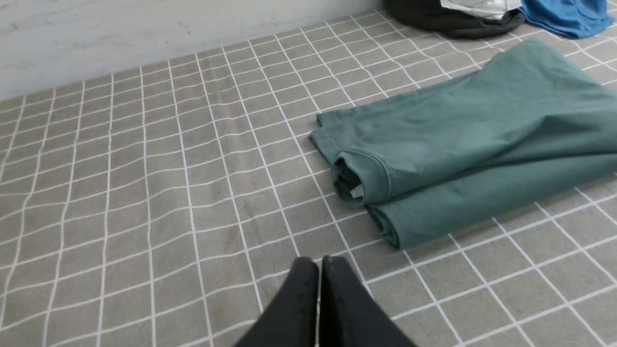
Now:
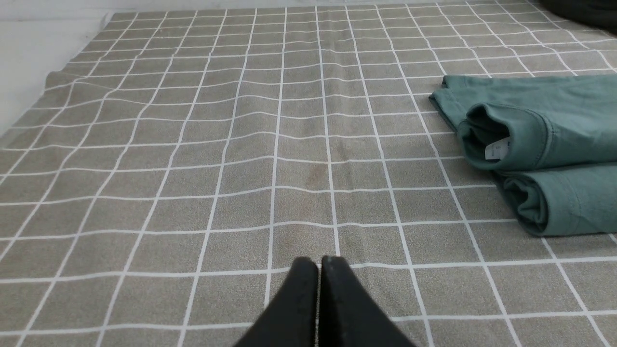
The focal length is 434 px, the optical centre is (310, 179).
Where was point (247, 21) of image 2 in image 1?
[135, 84]
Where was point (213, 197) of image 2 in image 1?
[149, 283]
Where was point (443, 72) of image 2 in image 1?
[317, 107]
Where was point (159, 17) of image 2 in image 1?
[48, 97]
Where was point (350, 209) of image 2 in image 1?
[263, 263]
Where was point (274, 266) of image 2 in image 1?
[213, 331]
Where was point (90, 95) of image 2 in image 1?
[9, 207]
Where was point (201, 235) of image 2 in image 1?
[149, 321]
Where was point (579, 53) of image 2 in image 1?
[419, 64]
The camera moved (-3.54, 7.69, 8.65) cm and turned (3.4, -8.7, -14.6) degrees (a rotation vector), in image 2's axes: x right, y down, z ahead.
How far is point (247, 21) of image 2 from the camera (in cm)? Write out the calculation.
In image 1: (135, 84)
Lens distortion: small
Corrected for the turn = (135, 84) rotated by (-3.4, 8.7, 14.6) degrees = (233, 83)
Disparity in y = 83 - 21 = 62 px
Pixels from centre = 83 - 179 = -96 px
Depth = (focal length * move down - pixels from centre * move ahead) / disparity = (434 * 7.69 - (-96) * 8.65) / 62 = (3337.46 - (-830.4)) / 62 = 4167.86 / 62 = 67.2 cm
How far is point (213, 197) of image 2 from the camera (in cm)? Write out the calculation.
In image 1: (149, 283)
Lens distortion: small
Corrected for the turn = (149, 283) rotated by (-3.4, 8.7, 14.6) degrees = (195, 270)
Disparity in y = 270 - 197 = 73 px
Pixels from centre = 270 - 179 = 91 px
Depth = (focal length * move down - pixels from centre * move ahead) / disparity = (434 * 7.69 - 91 * 8.65) / 73 = (3337.46 - 787.15) / 73 = 2550.31 / 73 = 34.9 cm
